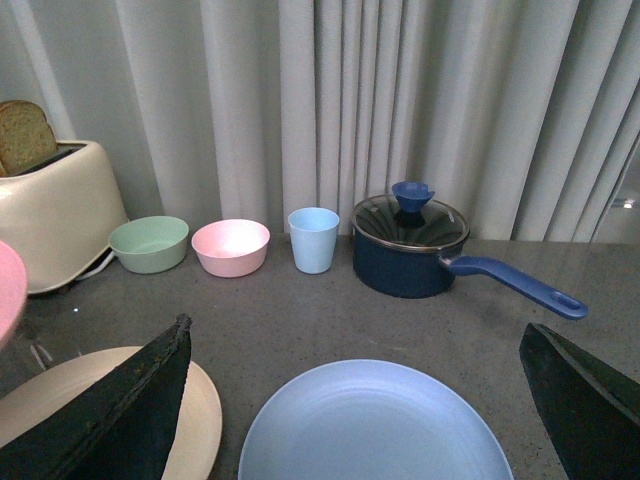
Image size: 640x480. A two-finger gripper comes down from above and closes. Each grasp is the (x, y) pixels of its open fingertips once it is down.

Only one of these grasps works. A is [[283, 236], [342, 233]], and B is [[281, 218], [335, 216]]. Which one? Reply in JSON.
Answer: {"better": "A", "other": "misses"}

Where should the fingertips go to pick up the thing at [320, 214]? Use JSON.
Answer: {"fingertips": [[283, 234], [343, 234]]}

